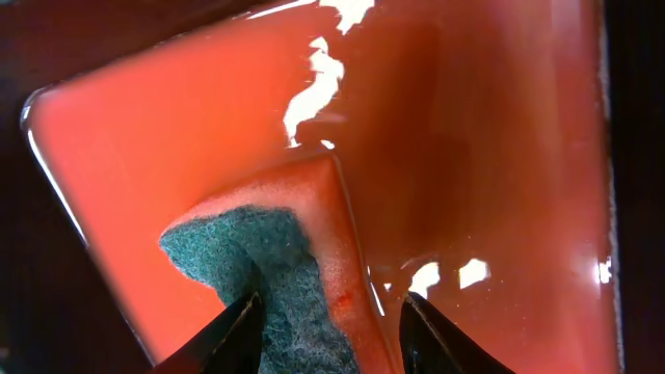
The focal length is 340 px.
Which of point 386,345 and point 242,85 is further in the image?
point 386,345

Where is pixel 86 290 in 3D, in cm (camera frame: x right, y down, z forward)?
(-8.9, 3.8, 12.2)

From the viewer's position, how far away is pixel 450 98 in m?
0.091

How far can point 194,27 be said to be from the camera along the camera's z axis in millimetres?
93

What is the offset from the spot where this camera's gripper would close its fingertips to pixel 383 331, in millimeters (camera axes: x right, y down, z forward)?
(19, 16, 22)

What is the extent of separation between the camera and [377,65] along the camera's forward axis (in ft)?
0.298

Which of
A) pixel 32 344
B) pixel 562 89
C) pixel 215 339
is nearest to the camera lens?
pixel 215 339

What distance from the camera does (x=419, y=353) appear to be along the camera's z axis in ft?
0.258

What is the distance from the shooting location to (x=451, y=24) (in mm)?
85

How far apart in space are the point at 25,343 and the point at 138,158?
0.068 metres

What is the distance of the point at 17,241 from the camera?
0.106 meters

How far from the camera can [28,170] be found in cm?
11.0

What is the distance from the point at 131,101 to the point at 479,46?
102 millimetres

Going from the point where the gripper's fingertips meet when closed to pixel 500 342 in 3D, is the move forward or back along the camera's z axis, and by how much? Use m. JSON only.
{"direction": "forward", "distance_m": 0.020}

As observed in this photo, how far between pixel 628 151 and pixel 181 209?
0.131 meters

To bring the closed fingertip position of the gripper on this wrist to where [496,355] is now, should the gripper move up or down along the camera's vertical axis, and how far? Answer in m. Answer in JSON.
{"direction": "down", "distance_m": 0.025}

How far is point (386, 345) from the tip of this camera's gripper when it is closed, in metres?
0.037

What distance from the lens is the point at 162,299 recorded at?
129mm

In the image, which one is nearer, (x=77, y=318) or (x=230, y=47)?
(x=230, y=47)

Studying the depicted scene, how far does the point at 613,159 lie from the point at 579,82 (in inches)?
0.91

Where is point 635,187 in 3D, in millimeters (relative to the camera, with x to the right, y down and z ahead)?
(80, 0, 87)

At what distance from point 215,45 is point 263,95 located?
1.9 cm

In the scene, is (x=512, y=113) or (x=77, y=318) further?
(x=77, y=318)

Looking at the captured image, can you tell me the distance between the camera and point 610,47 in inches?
3.16

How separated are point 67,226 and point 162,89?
64 millimetres

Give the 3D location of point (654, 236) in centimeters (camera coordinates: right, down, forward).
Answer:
(8.5, 1.3, 8.8)

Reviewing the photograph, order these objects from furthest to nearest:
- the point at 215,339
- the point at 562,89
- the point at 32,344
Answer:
1. the point at 32,344
2. the point at 562,89
3. the point at 215,339
